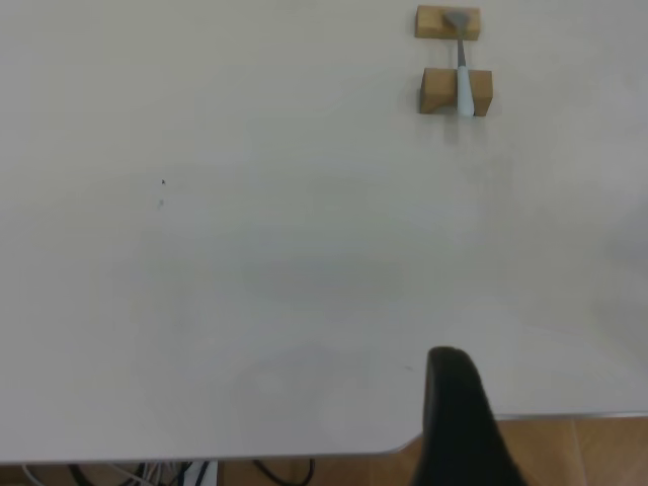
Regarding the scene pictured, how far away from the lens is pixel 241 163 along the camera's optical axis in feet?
1.849

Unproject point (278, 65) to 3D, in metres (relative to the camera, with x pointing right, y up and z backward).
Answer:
(-0.051, 0.182, -0.612)

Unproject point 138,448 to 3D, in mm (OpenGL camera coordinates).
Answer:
(-141, -145, -460)

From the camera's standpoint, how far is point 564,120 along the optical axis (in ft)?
1.917

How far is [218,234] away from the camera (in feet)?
1.749

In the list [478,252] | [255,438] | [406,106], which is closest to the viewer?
[255,438]

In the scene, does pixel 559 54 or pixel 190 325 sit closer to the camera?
pixel 190 325

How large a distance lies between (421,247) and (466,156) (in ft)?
0.338

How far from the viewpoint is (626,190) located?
552 millimetres

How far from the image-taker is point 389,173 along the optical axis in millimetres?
560

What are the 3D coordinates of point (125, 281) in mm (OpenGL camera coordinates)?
(-170, -26, -515)

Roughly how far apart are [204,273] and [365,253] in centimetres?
13.6

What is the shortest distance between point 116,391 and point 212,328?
0.084m

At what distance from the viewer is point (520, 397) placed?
1.560 feet

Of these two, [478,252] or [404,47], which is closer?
[478,252]

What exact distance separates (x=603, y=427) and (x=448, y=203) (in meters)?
1.078

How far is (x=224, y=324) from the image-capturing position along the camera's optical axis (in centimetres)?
49.9

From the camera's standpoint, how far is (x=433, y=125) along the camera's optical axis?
58.2 centimetres

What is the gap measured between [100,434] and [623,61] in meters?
0.579

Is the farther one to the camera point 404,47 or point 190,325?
point 404,47

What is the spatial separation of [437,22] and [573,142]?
0.178 meters

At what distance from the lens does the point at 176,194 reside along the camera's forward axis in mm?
550

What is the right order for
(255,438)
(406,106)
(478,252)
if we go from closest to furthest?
(255,438) → (478,252) → (406,106)
